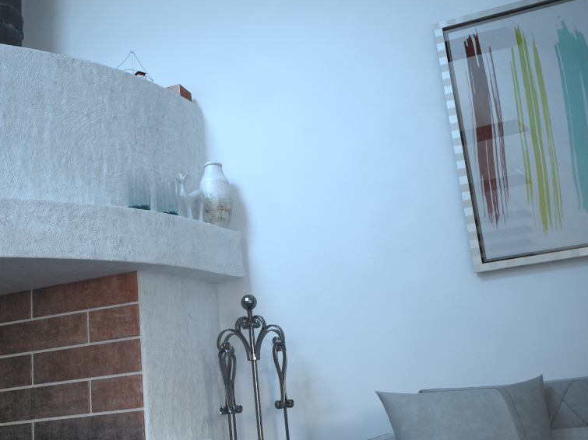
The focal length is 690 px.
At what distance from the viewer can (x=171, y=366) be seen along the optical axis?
115 inches

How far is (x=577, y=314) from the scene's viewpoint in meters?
2.80

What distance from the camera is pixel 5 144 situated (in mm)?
2726

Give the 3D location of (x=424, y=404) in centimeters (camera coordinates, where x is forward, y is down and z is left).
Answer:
(205, 55, -39)

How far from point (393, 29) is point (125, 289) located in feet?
5.75

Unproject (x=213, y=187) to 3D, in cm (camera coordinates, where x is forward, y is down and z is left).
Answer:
(326, -15, 38)

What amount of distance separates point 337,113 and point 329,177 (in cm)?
32

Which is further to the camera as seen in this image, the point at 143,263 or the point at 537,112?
the point at 537,112

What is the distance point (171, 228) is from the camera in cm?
292

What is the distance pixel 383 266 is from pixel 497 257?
50cm

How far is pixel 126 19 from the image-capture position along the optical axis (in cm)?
392

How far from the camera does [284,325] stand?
321 centimetres

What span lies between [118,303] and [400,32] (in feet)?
5.97

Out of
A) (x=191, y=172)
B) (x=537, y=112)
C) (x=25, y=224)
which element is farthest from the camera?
(x=191, y=172)

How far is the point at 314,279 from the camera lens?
126 inches

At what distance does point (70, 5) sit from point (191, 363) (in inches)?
92.0

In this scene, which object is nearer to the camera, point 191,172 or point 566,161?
point 566,161

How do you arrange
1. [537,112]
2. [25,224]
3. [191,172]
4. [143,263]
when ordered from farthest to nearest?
[191,172], [537,112], [143,263], [25,224]

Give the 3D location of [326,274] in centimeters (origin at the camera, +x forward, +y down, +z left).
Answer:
(319, 25, -15)

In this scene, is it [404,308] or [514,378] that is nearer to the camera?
[514,378]

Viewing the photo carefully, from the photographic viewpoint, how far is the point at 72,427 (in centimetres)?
283

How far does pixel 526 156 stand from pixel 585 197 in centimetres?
30

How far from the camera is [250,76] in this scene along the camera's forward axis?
356 cm
